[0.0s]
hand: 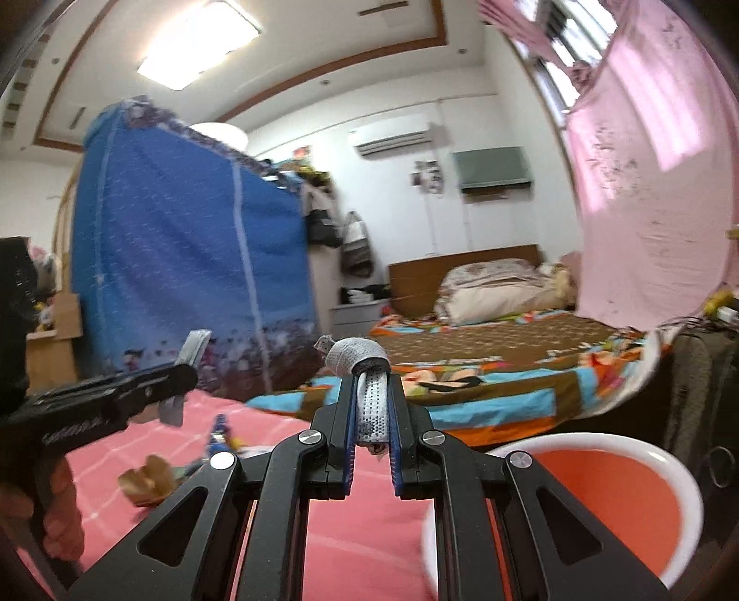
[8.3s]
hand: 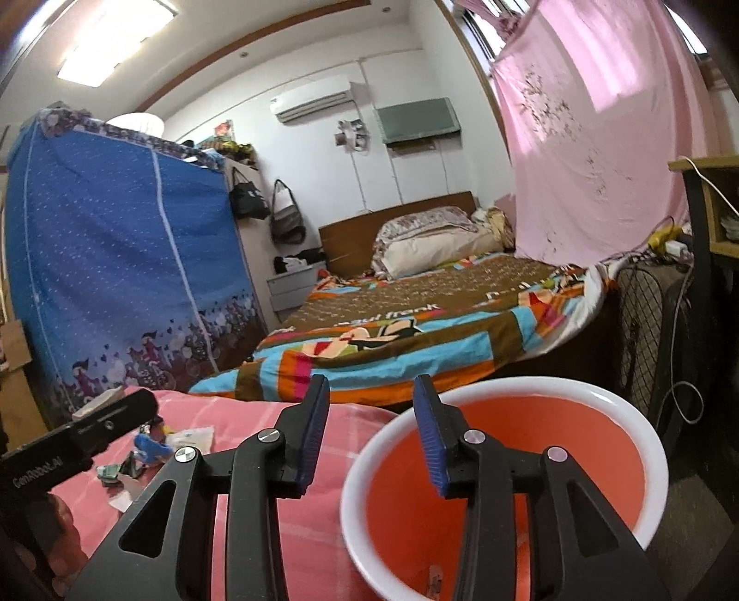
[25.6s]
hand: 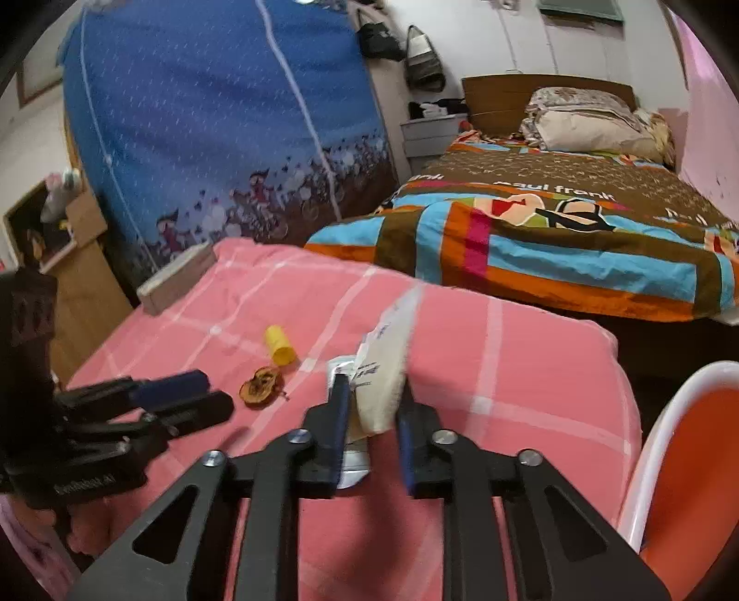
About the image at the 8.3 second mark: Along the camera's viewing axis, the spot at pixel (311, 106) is two hundred twenty-one centimetres out.
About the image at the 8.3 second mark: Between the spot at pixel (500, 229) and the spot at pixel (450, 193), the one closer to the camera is the spot at pixel (500, 229).
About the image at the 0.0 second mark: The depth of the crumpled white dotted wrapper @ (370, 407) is ten centimetres.
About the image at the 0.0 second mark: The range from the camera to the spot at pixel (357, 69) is two hundred thirty-one centimetres.
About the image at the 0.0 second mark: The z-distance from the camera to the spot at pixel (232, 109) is two hundred sixty-four centimetres.
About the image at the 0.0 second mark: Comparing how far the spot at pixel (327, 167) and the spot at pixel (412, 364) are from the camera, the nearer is the spot at pixel (412, 364).
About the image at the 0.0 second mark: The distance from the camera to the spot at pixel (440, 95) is two hundred thirty-six centimetres.
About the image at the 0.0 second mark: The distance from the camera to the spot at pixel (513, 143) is two hundred twenty-one centimetres.
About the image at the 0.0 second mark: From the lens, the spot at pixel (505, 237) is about two hundred thirty-four centimetres away.
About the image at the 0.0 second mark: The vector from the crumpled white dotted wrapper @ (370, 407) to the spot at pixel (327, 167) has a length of three hundred sixteen centimetres.
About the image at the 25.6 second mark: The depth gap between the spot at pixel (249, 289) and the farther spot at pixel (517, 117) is one hundred twenty-five centimetres.
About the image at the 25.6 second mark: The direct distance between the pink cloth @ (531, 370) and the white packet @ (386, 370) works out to nine centimetres.
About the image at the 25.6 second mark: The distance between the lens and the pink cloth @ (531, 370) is fourteen centimetres.
